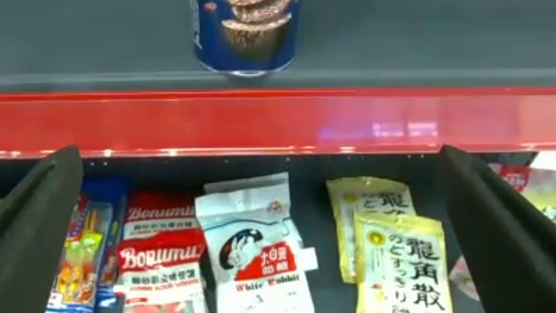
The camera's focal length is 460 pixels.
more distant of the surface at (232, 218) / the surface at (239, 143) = the surface at (232, 218)
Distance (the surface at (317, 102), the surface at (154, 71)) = 4.0 inches
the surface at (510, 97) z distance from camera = 11.7 inches
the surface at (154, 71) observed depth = 10.8 inches
